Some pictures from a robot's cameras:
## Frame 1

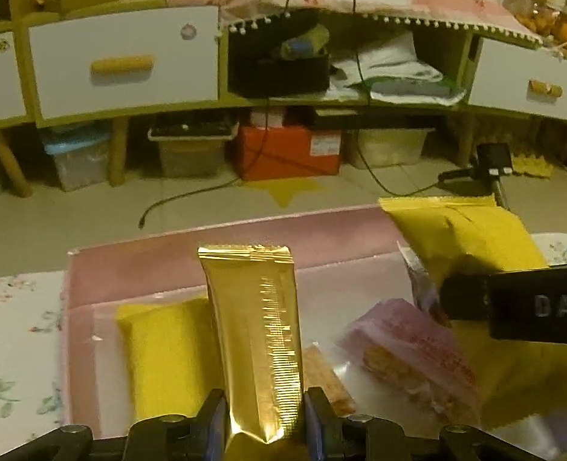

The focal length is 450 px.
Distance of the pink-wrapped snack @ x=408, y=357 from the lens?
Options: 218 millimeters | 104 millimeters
218 millimeters
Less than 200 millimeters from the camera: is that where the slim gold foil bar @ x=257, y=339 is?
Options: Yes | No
Yes
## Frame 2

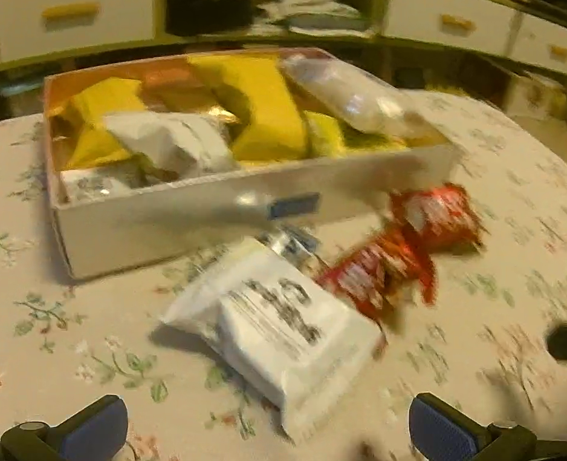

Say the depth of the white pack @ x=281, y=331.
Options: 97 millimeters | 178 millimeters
178 millimeters
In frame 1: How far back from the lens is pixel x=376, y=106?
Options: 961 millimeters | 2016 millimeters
961 millimeters
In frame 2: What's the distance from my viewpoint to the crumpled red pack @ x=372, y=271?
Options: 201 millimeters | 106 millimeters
201 millimeters
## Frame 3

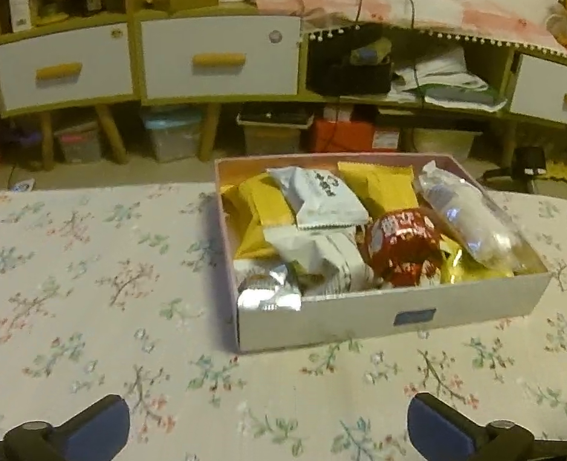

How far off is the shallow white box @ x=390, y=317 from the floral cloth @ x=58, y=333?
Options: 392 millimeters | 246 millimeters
246 millimeters
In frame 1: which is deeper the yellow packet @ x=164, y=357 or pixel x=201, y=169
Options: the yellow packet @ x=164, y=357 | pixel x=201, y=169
pixel x=201, y=169
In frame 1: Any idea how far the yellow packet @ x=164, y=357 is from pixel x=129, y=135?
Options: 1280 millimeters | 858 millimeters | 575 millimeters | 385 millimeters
858 millimeters
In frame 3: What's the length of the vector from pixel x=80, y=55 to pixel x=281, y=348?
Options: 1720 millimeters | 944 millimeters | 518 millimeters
944 millimeters
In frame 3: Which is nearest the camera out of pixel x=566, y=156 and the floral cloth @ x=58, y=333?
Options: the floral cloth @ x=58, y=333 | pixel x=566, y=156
the floral cloth @ x=58, y=333
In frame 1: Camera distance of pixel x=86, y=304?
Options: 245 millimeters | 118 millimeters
245 millimeters
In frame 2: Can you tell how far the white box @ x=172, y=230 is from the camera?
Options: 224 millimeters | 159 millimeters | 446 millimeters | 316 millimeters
224 millimeters
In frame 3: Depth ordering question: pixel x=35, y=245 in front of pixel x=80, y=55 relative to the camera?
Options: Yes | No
Yes
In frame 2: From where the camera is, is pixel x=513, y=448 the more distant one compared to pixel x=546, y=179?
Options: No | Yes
No
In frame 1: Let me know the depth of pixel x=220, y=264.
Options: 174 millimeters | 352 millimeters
174 millimeters
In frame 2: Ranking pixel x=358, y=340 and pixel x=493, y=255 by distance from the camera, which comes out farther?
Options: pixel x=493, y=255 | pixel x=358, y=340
pixel x=493, y=255
